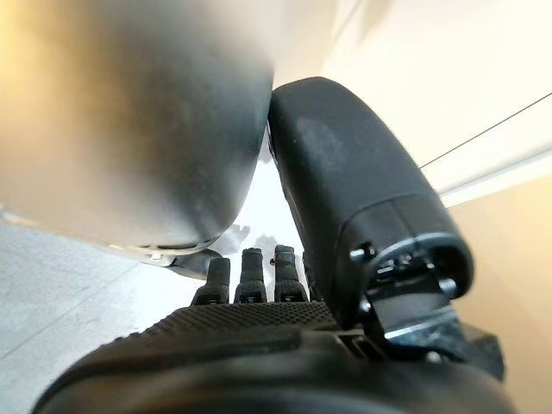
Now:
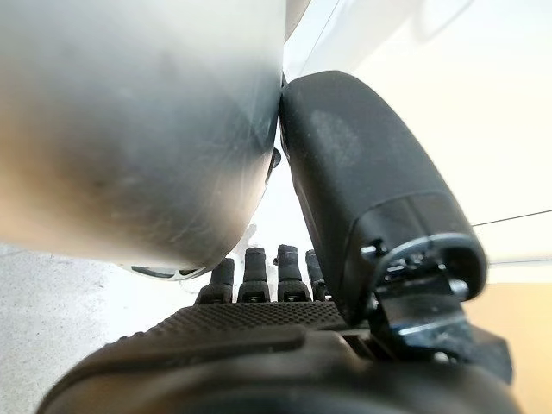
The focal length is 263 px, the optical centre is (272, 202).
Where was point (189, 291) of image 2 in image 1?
hidden
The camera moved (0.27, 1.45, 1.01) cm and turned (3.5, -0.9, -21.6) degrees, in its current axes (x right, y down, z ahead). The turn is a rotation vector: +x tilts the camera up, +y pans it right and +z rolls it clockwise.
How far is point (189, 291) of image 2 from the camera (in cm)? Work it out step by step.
Same point in image 1: hidden, so can't triangulate
Depth ≈ 68.1 cm
